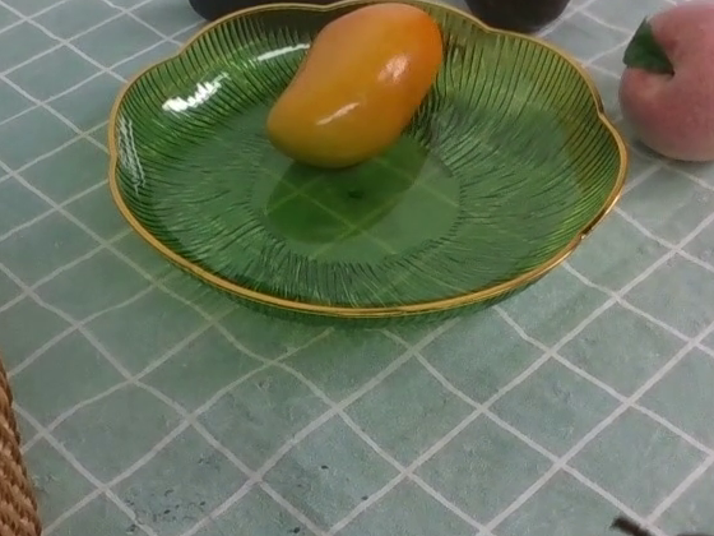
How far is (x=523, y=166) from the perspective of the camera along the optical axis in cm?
56.7

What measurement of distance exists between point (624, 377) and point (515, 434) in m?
0.056

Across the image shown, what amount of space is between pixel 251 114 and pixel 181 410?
7.66 inches

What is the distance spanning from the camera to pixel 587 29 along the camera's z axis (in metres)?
0.683

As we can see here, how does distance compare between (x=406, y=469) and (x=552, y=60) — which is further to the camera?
(x=552, y=60)

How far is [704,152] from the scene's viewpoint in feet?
1.884

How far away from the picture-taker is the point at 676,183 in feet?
1.899

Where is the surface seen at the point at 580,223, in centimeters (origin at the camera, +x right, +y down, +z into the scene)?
(9.5, -1.8, 51.4)

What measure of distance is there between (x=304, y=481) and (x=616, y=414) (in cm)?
12.8

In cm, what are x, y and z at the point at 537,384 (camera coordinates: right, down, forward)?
(7.2, 4.7, 47.7)

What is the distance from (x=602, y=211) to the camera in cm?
51.0

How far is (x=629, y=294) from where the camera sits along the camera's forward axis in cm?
52.0

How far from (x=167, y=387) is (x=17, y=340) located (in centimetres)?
7.1

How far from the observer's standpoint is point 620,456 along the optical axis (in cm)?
45.3

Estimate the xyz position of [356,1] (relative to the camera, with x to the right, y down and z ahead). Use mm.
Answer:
(-1, -138, 614)

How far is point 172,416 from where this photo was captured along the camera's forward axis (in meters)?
0.451

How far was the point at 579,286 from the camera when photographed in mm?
521

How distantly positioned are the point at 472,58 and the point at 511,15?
0.203ft

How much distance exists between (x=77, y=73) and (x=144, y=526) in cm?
30.2
